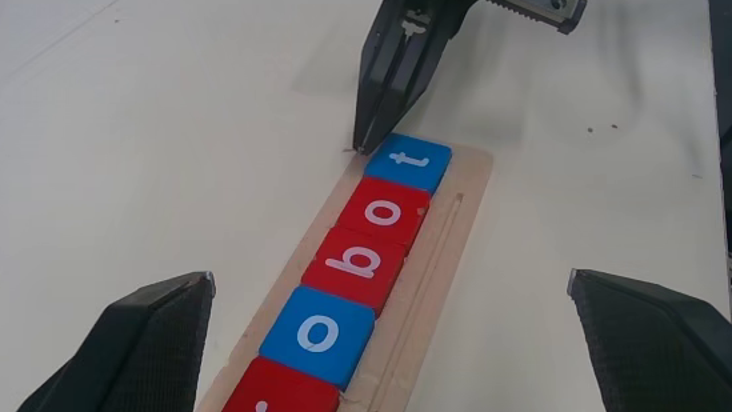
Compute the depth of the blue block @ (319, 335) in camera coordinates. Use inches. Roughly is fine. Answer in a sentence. Its depth is about 7 in.
